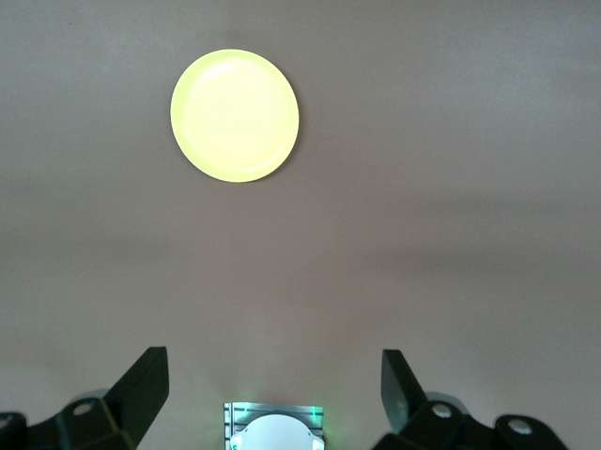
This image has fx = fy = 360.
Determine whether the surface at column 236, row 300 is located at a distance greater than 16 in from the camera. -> yes
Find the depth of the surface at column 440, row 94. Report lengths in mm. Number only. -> 525
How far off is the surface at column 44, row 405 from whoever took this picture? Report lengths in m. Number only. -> 0.718
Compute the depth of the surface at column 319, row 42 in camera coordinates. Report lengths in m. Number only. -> 0.507
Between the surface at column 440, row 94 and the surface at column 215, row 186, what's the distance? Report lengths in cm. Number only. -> 36.5
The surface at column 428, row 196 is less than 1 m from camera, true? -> yes
